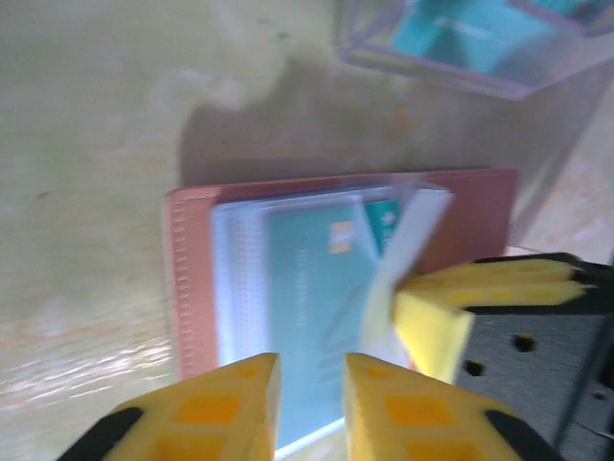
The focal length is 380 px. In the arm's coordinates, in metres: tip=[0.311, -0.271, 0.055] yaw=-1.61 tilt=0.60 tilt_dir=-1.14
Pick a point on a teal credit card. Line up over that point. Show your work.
Teal credit card: at (307, 279)
Spot straight below the gripper: (263, 304)
Offset right in the image ~ 0.016 m
Offset up in the image ~ 0.007 m
Image right, in the arm's axes = (cos(yaw), sin(yaw)) = (cos(-1.61), sin(-1.61)) = (-0.039, -0.999)
Image up, in the arm's axes = (-sin(yaw), cos(yaw)) = (0.999, -0.039)
Move = offset right * image right + offset up * image up = 0.016 * (-0.039, -0.999) + 0.007 * (0.999, -0.039) = (0.006, -0.016) m
Goal = tip + move = (0.311, -0.271) + (0.006, -0.016) = (0.317, -0.287) m
Length of the move = sqrt(0.006**2 + (-0.016)**2) = 0.017 m
Lined up to begin with (within 0.02 m)? 0.017 < 0.02, so yes
